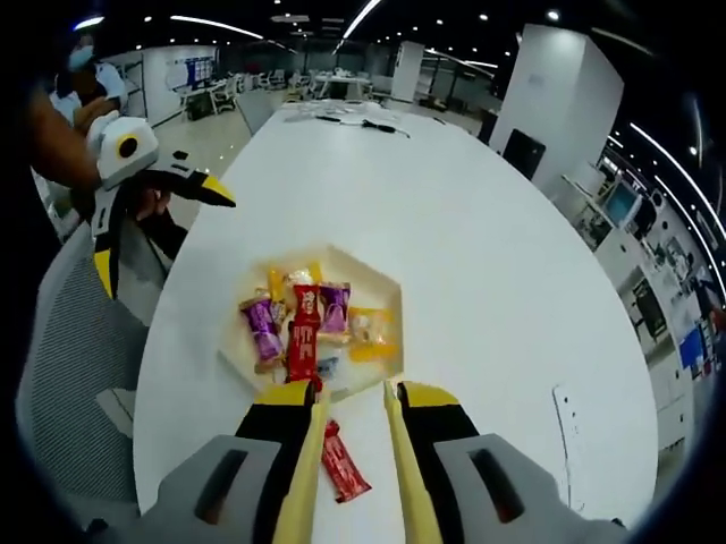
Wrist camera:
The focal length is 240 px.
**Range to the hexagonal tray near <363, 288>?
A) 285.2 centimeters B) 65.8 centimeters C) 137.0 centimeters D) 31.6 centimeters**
D

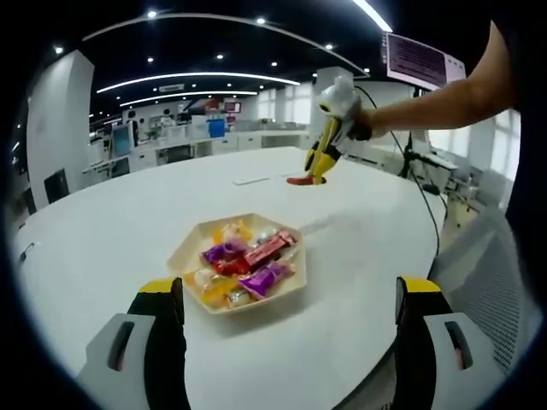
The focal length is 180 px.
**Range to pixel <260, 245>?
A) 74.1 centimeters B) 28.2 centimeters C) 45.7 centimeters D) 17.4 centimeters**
B

